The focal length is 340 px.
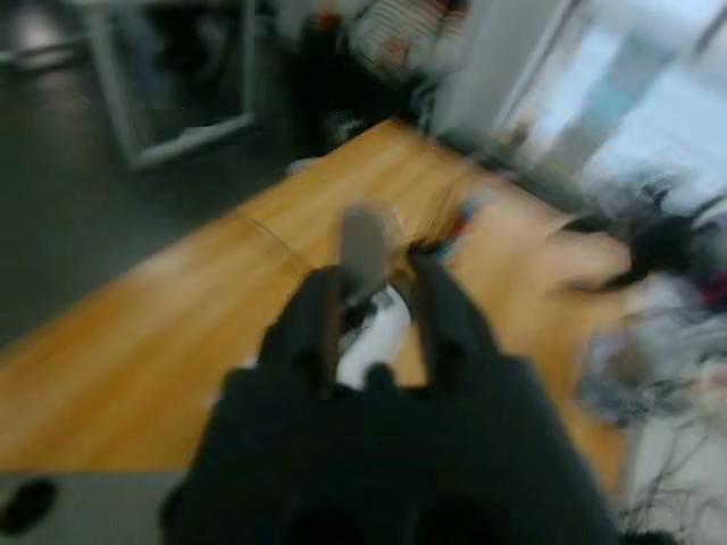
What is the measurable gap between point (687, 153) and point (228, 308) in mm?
2336

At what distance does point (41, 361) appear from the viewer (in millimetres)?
450

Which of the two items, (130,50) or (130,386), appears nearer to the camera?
(130,386)

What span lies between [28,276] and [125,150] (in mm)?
704

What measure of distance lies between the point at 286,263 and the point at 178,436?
31.6 cm

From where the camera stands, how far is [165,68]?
6.003 feet

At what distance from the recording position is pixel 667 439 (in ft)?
1.850

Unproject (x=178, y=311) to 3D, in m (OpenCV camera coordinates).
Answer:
(-0.302, 0.027, 0.528)

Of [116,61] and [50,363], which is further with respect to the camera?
[116,61]

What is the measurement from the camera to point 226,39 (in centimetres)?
175.0

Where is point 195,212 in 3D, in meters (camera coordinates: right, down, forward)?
(-0.828, -0.385, 1.590)

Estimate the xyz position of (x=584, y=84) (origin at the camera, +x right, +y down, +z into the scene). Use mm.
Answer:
(1093, -1077, 1710)

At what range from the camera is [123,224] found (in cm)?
146.8

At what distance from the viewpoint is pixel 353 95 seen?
1485 mm

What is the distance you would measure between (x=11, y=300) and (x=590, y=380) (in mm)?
1804

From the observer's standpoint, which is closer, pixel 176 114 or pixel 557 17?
pixel 557 17

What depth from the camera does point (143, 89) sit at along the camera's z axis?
183.4 cm

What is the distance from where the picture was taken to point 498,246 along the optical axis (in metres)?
0.765

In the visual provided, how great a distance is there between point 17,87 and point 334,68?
185.1 cm

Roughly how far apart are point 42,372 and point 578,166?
7.874ft

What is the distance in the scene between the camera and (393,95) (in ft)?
4.605

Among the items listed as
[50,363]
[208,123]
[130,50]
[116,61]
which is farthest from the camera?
[208,123]

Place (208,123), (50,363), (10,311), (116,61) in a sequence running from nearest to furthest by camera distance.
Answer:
1. (50,363)
2. (10,311)
3. (116,61)
4. (208,123)
